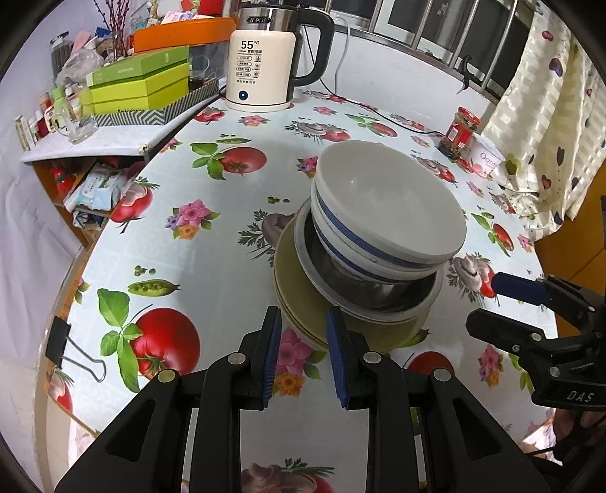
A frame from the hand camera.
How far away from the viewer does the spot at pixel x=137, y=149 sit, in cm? 30.1
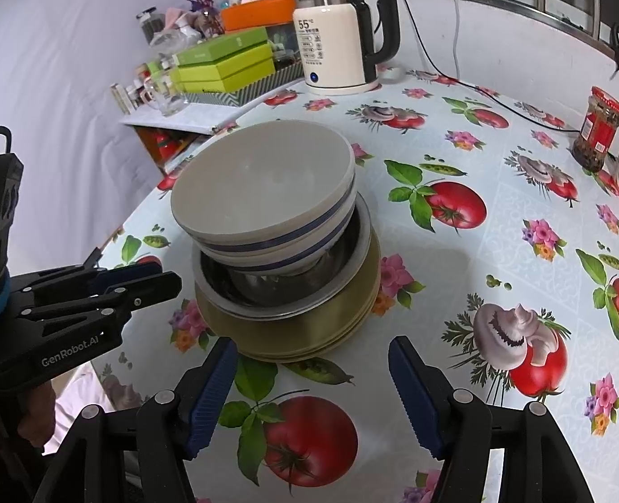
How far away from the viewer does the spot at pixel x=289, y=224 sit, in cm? 12.2
